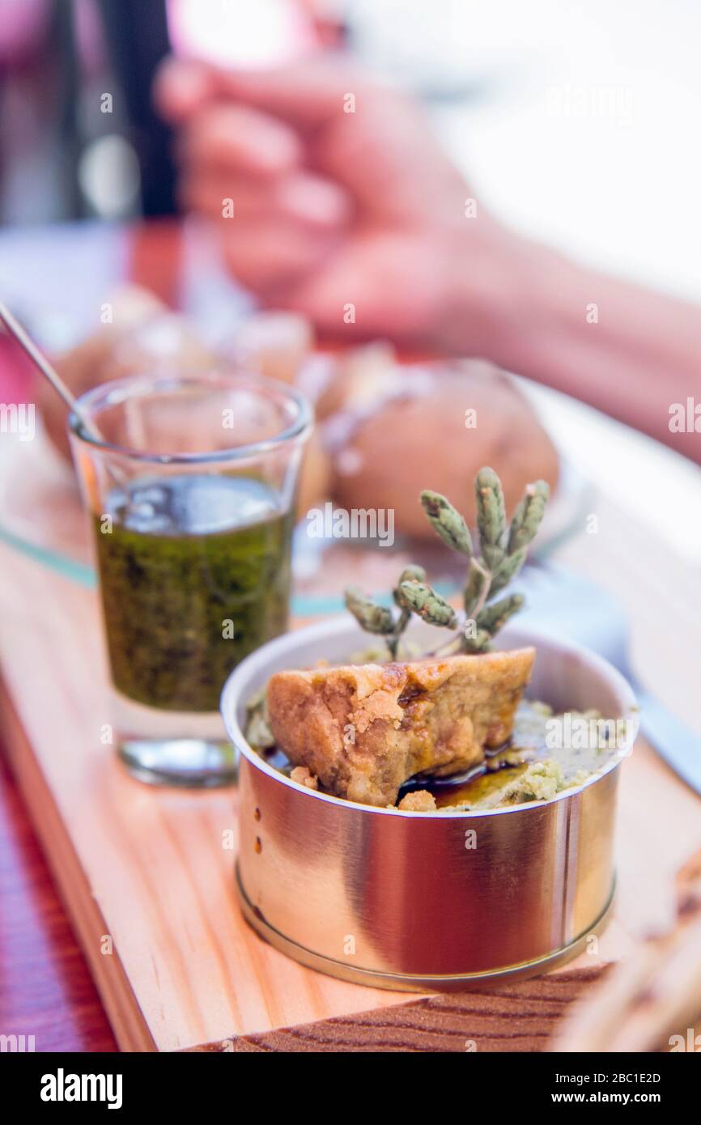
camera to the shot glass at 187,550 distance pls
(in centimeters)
~45.7 cm
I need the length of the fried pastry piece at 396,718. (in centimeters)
~5.2 cm
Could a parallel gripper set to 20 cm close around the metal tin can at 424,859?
yes
